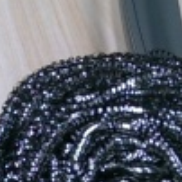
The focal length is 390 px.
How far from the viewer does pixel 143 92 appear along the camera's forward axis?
70 millimetres

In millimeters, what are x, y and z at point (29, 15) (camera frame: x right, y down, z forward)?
(-30, -36, 192)

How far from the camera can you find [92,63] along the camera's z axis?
0.075m

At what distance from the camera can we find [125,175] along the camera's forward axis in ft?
0.217

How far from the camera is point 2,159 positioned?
0.072 m

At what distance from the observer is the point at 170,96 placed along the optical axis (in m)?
0.069

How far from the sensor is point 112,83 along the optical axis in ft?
0.234

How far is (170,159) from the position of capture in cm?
6.6

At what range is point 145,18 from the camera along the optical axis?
186 mm

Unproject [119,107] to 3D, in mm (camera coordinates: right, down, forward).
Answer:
(5, 3, 69)

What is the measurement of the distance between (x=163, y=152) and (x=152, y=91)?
0.011 meters

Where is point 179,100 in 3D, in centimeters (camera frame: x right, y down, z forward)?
(1.5, 0.2, 6.9)

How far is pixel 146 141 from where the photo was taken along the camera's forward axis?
6.6 centimetres

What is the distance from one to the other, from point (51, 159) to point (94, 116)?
1.1 centimetres
